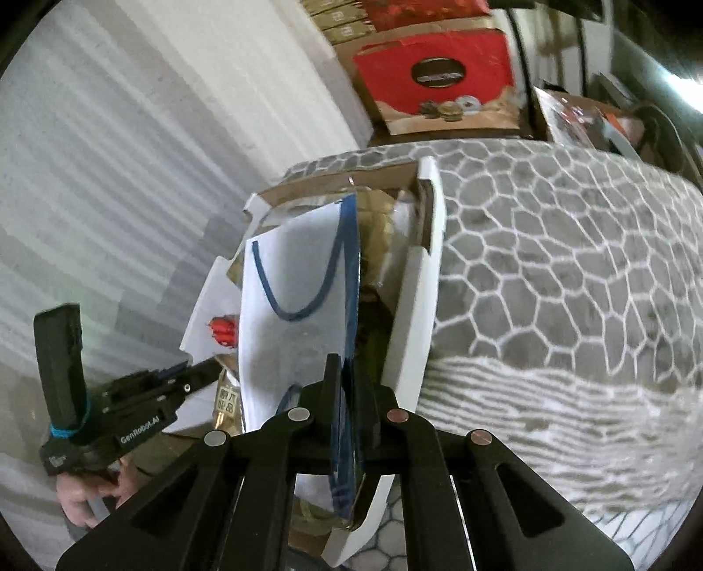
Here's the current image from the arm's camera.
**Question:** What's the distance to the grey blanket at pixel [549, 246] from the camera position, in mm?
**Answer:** about 161 millimeters

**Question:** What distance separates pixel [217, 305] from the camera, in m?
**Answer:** about 0.228 meters

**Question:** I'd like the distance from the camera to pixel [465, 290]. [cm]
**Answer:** about 17.9 centimeters

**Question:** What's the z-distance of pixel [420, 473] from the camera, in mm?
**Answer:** about 53 millimeters

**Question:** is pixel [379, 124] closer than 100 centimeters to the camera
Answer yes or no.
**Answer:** yes

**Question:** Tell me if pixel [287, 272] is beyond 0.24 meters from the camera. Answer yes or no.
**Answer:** no

